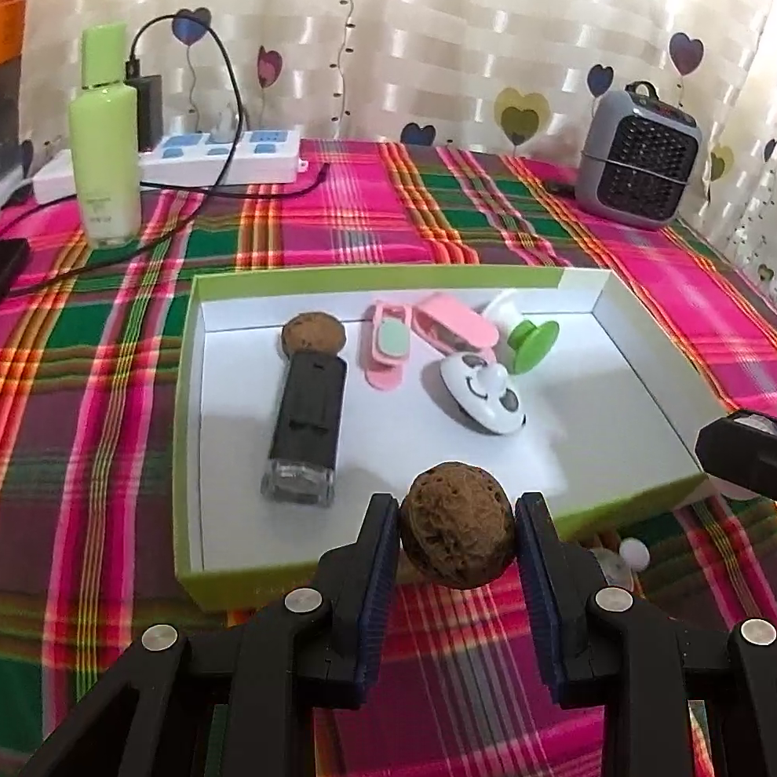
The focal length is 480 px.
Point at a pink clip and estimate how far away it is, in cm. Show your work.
Location: (445, 323)
Endpoints: (417, 305), (493, 355)
Apparent span = √((493 − 417)² + (355 − 305)²) = 91 px
Real span ≈ 4.6 cm
Distance = focal length × real span / apparent span = 480 × 4.6 / 91 = 24.3 cm
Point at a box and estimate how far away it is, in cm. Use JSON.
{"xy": [619, 408], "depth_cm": 25.2}
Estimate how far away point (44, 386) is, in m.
0.177
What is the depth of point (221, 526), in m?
0.159
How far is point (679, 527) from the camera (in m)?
0.204
